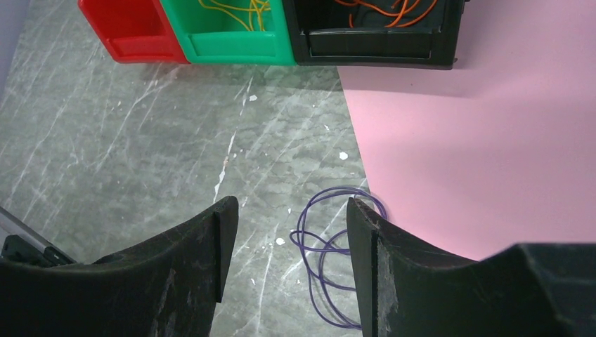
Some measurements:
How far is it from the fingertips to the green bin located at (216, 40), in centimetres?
19.6 centimetres.
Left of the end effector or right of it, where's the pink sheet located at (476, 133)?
Pretty sure it's right.
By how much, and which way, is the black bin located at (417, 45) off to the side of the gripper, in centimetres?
About 8.3 centimetres to the right, I think.
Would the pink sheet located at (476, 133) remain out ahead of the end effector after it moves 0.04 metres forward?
yes
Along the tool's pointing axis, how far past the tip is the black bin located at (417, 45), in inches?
I'd say 4.5 inches.
